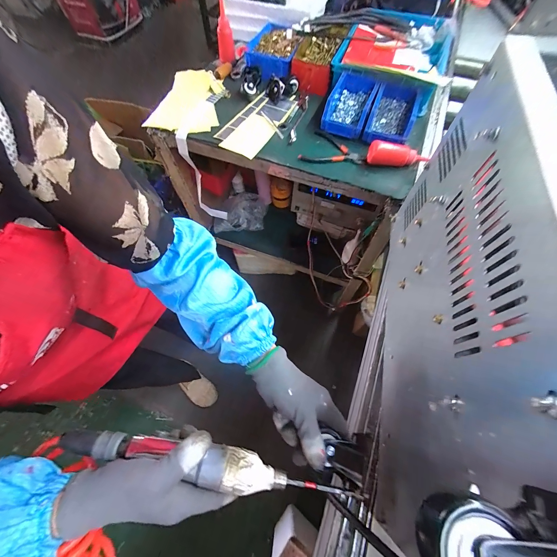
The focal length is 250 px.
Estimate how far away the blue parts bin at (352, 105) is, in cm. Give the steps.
Endpoints: (360, 74), (337, 136)
True span ≈ 16.6 cm
Span in the image = √((360 − 337)² + (136 − 74)²) = 66 px
Distance from the camera = focal length × true span / span in the image = 250 × 16.6 / 66 = 62.9 cm
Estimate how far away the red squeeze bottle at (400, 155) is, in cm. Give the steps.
Endpoints: (367, 151), (427, 161)
True span ≈ 13.9 cm
Span in the image = √((427 − 367)² + (161 − 151)²) = 61 px
Distance from the camera = focal length × true span / span in the image = 250 × 13.9 / 61 = 57.0 cm
